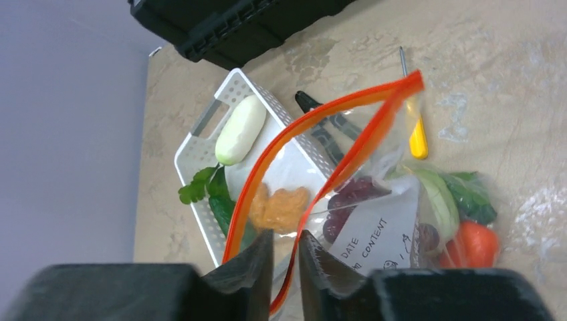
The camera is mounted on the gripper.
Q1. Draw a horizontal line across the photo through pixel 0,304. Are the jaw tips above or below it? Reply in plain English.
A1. In the photo, the jaw tips are above pixel 0,304.

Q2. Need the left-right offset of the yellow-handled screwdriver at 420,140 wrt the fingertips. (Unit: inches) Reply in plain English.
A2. To be in line with the yellow-handled screwdriver at 420,140, the fingertips should slide 6.1 inches to the right.

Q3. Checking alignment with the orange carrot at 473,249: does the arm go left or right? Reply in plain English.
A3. With the gripper as reference, the orange carrot at 473,249 sits to the right.

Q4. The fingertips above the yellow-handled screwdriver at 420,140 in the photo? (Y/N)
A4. N.

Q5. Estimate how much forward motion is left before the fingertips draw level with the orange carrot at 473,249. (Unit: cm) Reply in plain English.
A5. The fingertips would draw level with the orange carrot at 473,249 after a forward move of 5.3 centimetres.

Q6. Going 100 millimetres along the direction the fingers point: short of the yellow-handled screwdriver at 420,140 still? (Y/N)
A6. Y

